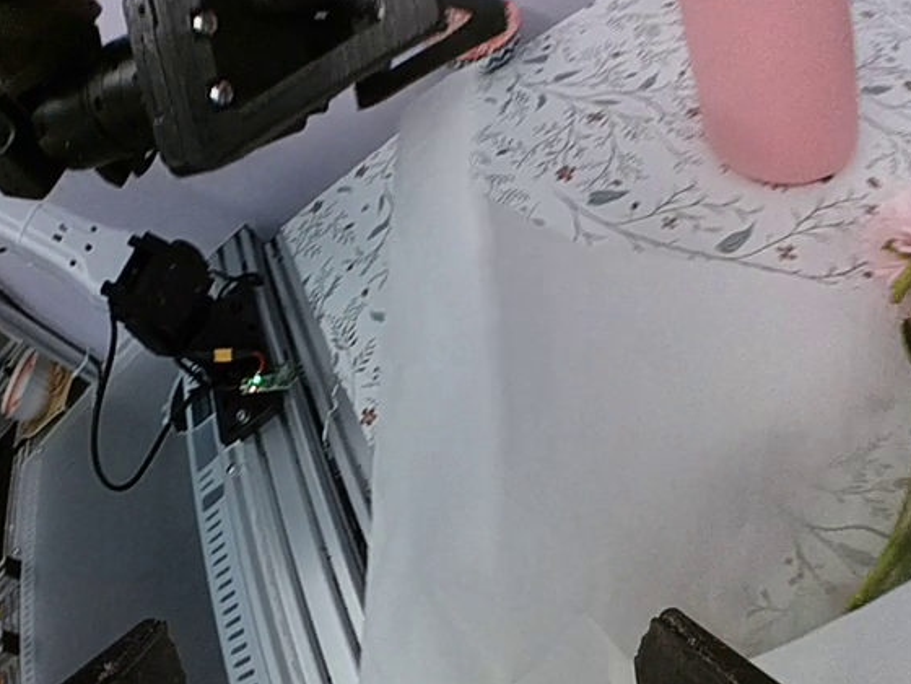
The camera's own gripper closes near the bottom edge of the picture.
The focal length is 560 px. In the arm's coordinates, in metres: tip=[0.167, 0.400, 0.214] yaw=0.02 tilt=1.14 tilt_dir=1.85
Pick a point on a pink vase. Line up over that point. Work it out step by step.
Pink vase: at (770, 43)
Going straight down, the gripper lands at: (613, 676)
Gap right in the picture ≈ 0.194 m
Gap up in the picture ≈ 0.260 m
Picture right, in the arm's axes = (cos(yaw), sin(yaw)) = (cos(0.02), sin(0.02)) = (1.000, 0.020)
Picture up, in the arm's axes = (-sin(yaw), cos(yaw)) = (-0.020, 1.000)
Move = gap right × picture right + gap up × picture up = 0.194 × (1.000, 0.020) + 0.260 × (-0.020, 1.000) = (0.189, 0.264) m
Goal = tip + move = (0.167, 0.400) + (0.189, 0.264) = (0.356, 0.664) m
Distance to move = √(0.189² + 0.264²) = 0.325 m
Lined up before the move (within 0.02 m)? 0.325 ≥ 0.02, so no
